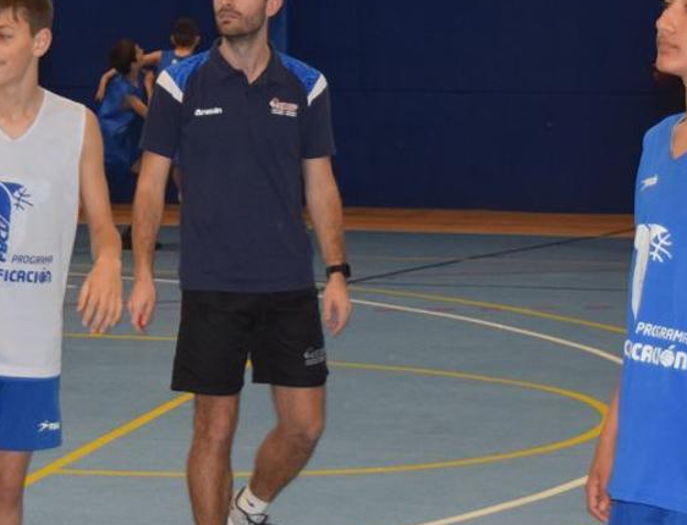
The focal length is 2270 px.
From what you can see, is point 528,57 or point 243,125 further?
point 528,57

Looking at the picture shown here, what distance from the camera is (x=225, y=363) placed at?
649cm

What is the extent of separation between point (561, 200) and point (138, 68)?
4450mm

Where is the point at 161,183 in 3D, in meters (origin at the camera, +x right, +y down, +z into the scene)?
(-0.51, -0.22, 6.45)

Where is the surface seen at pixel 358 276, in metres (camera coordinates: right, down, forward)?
(0.11, 0.10, 15.86)

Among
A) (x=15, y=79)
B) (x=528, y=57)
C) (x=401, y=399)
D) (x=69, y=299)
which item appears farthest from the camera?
(x=528, y=57)

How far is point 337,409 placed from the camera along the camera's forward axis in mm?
10168

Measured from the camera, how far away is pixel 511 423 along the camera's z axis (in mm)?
9857

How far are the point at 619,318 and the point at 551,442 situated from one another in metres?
4.33

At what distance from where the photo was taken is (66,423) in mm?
9820

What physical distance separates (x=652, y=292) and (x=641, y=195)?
0.68 ft

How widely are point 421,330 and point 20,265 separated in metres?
7.48

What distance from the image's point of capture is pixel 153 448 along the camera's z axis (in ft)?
29.9

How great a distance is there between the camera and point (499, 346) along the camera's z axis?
487 inches

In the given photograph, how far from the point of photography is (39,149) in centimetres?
567

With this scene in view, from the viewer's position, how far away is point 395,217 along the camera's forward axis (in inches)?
823

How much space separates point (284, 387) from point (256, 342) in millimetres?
165

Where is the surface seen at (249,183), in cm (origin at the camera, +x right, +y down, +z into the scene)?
(-27, -22, 651)

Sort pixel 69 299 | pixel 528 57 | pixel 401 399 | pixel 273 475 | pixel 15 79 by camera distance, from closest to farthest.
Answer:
pixel 15 79
pixel 273 475
pixel 401 399
pixel 69 299
pixel 528 57

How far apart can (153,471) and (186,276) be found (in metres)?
2.13

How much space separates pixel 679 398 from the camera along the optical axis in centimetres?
406

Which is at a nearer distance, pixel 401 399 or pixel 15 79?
pixel 15 79

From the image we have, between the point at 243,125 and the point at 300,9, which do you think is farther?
the point at 300,9
